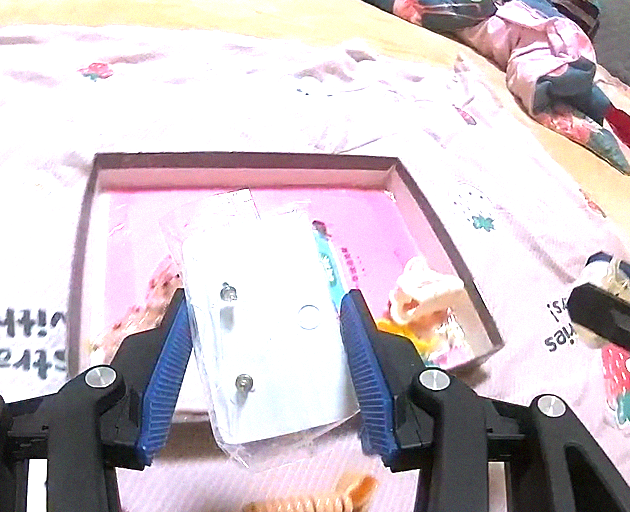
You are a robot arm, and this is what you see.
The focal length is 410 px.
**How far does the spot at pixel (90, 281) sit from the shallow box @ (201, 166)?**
0.145 metres.

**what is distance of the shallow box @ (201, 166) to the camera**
0.347 metres.

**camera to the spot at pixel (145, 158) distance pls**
0.322 metres.

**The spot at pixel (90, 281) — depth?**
0.263 metres.

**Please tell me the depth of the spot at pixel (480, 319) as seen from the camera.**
0.319 metres.

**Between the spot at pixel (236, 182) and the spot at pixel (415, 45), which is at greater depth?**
The spot at pixel (415, 45).

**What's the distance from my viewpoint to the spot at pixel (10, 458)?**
0.055 metres.

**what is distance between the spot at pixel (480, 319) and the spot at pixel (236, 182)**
0.251 metres.

